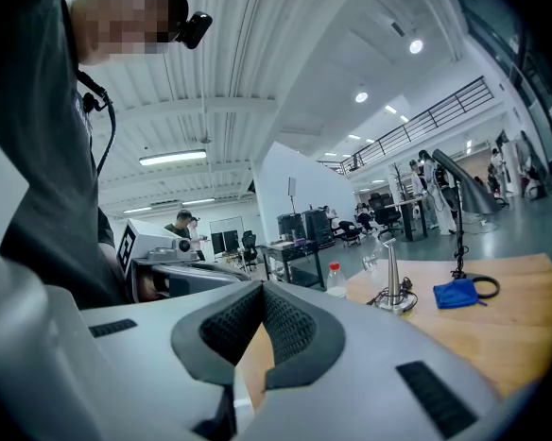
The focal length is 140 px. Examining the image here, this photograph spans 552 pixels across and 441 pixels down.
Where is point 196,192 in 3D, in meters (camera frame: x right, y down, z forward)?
(-2.555, -0.905, 4.125)

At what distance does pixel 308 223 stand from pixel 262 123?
8.137ft

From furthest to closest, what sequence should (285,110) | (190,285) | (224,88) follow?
(285,110) → (224,88) → (190,285)

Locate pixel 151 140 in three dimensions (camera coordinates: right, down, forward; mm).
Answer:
(-1983, -1290, 1623)

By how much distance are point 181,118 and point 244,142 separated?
1253 millimetres

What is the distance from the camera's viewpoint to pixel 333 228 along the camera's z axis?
3.697 metres

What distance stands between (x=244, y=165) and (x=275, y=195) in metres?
1.055

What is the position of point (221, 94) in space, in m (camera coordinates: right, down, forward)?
(-0.672, -1.605, 1.374)

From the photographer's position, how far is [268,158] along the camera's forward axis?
3.415m

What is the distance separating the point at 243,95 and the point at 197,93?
23.55 inches

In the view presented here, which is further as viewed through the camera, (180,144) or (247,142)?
(247,142)

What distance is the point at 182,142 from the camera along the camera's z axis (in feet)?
6.435

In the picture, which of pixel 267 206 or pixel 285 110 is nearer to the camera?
pixel 285 110

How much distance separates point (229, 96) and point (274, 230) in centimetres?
268.1

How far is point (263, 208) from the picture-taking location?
10.671 ft

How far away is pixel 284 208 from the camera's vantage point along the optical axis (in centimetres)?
345.4

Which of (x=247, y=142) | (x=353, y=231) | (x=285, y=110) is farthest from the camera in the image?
(x=353, y=231)

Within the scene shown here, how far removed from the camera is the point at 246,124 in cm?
205.3

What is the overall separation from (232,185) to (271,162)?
1654 millimetres

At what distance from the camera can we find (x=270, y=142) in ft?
7.701

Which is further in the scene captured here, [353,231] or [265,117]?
[353,231]

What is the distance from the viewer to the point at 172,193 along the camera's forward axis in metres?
3.850

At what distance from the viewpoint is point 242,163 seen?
327.1cm
